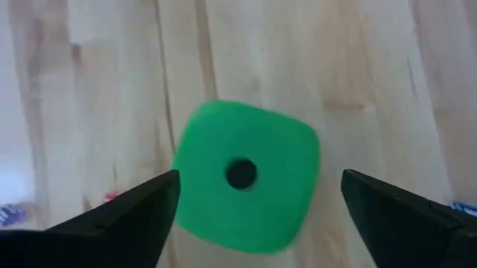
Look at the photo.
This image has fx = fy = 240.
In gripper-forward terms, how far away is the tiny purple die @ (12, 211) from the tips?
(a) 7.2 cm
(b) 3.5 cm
(a) 7.2 cm
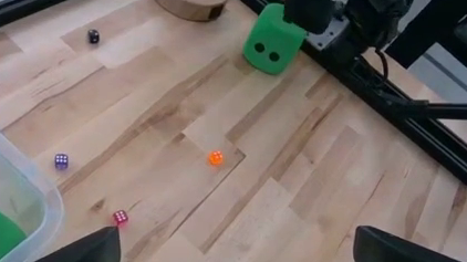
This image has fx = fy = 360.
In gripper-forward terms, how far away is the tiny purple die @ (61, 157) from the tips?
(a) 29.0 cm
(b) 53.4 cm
(a) 29.0 cm
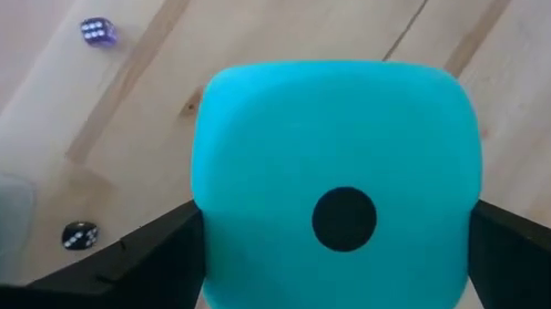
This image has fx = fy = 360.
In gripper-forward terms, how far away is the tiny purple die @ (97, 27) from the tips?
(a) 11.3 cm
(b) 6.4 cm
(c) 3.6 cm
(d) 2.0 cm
(a) 11.3 cm
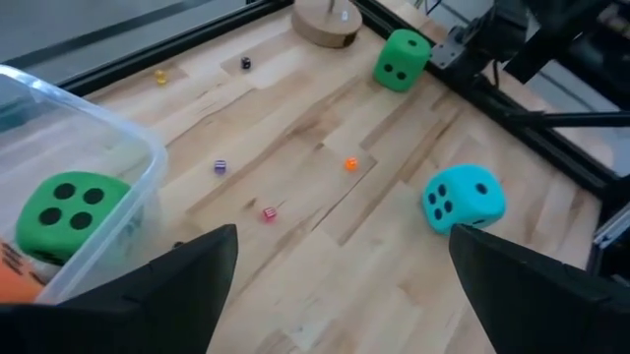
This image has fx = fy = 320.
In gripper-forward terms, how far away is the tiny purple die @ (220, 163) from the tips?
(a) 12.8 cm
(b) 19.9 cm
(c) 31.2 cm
(c) 31.2 cm
